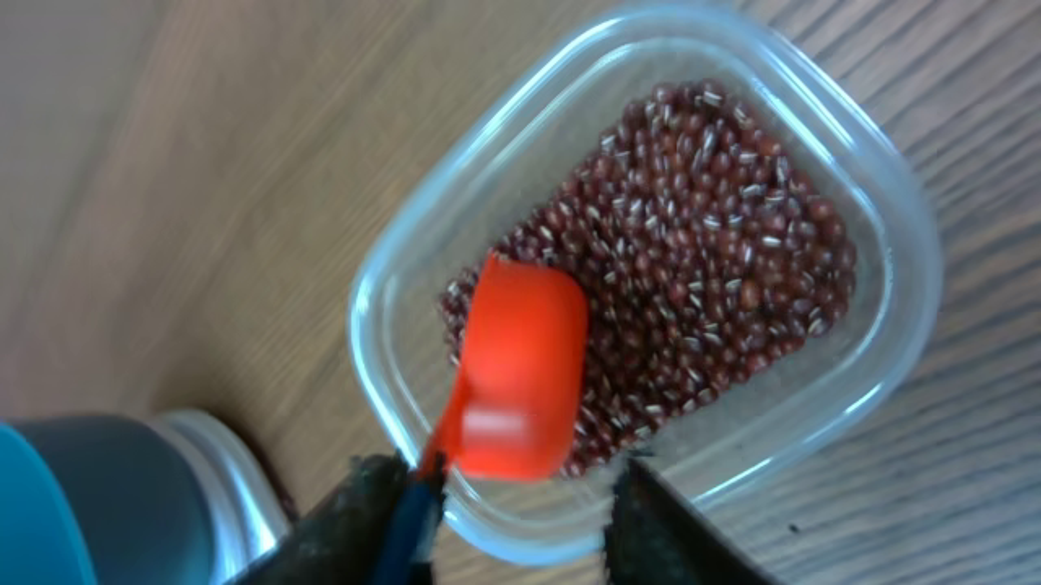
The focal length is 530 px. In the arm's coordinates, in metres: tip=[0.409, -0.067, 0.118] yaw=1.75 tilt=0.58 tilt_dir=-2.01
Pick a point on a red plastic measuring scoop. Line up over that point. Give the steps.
Red plastic measuring scoop: pixel (505, 431)
Going straight down, the gripper lands at: (650, 367)
Gap right in the image ≈ -0.026 m
Gap up in the image ≈ -0.009 m
Image right, in the arm's axes = (cos(yaw), sin(yaw)) = (cos(1.75), sin(1.75)) = (-0.178, 0.984)
Image up, in the arm's axes = (-sin(yaw), cos(yaw)) = (-0.984, -0.178)
Move = gap right × image right + gap up × image up = -0.026 × (-0.178, 0.984) + (-0.009) × (-0.984, -0.178) = (0.013, -0.024) m
Goal = tip + move = (0.409, -0.067) + (0.013, -0.024) = (0.422, -0.091) m
Distance to move = √(0.013² + (-0.024)²) = 0.027 m
Lined up before the move (within 0.02 m)? 0.027 ≥ 0.02, so no
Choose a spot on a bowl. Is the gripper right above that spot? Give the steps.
Bowl: pixel (532, 522)
Going straight down, the gripper lands at: (650, 367)
Gap right in the image ≈ -0.027 m
Gap up in the image ≈ -0.046 m
Image right, in the arm's axes = (cos(yaw), sin(yaw)) = (cos(1.75), sin(1.75)) = (-0.178, 0.984)
Image up, in the arm's axes = (-sin(yaw), cos(yaw)) = (-0.984, -0.178)
Move = gap right × image right + gap up × image up = -0.027 × (-0.178, 0.984) + (-0.046) × (-0.984, -0.178) = (0.050, -0.018) m
Goal = tip + move = (0.409, -0.067) + (0.050, -0.018) = (0.459, -0.085) m
Distance to move = √(0.050² + (-0.018)²) = 0.053 m
Lined up (within 0.02 m)? 0.053 ≥ 0.02, so no
